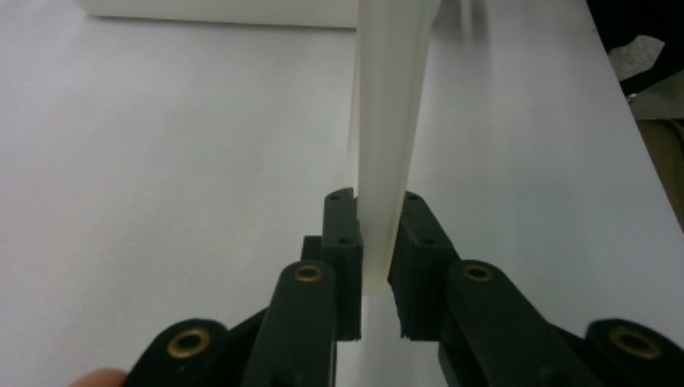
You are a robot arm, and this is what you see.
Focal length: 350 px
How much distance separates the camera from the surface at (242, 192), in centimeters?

17.4 cm.

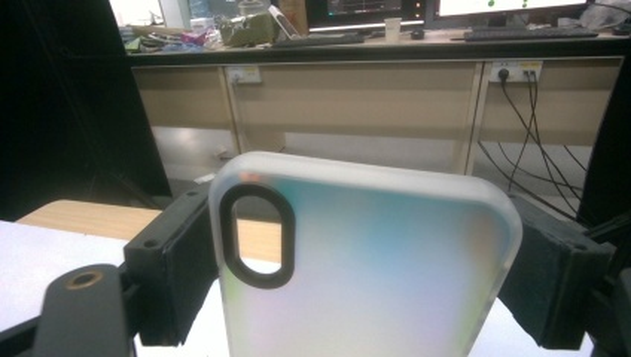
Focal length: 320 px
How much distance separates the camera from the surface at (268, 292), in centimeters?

8.4 cm.

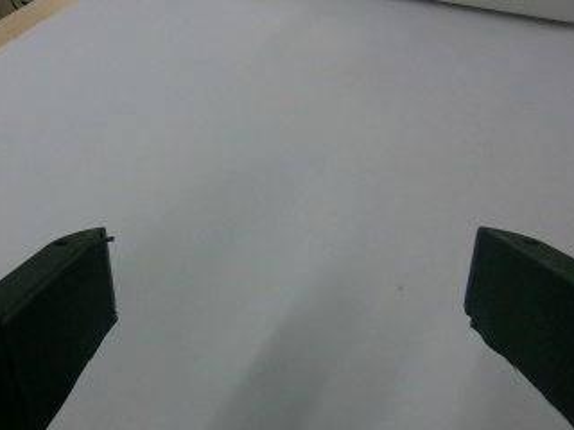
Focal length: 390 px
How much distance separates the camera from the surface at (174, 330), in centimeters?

16.3 cm.

